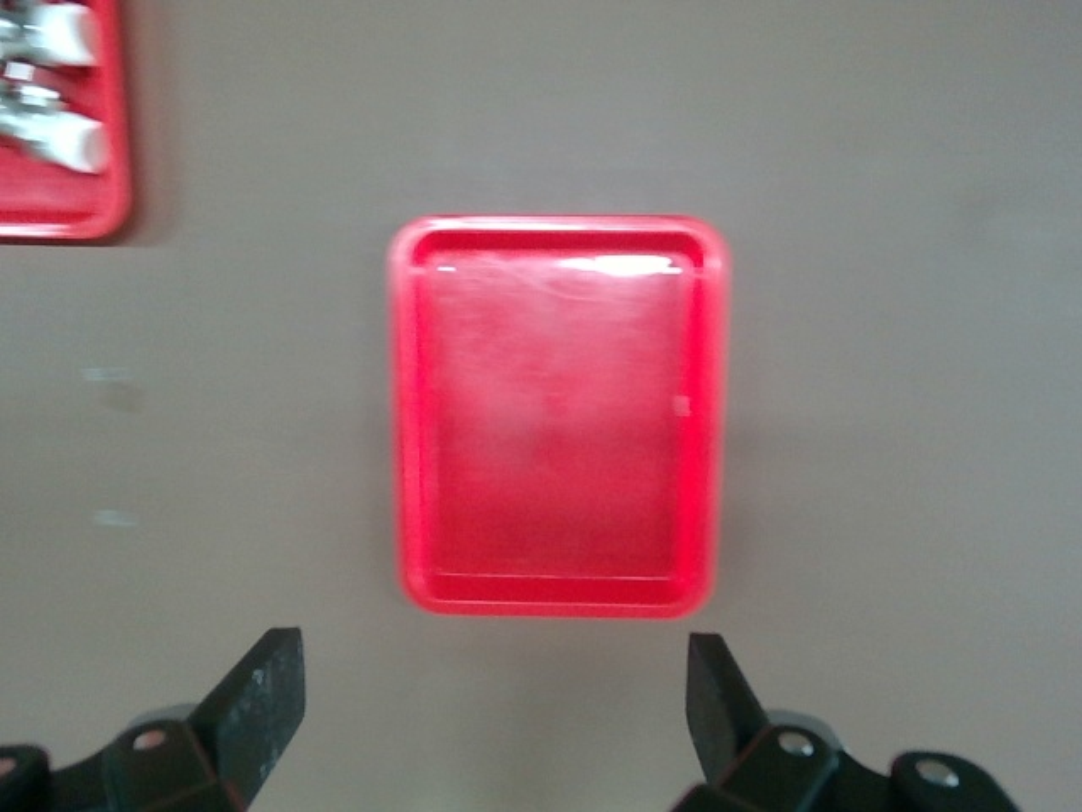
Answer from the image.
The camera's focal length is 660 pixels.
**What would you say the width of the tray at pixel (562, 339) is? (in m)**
About 0.266 m.

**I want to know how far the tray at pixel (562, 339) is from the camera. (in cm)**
About 55.2 cm.

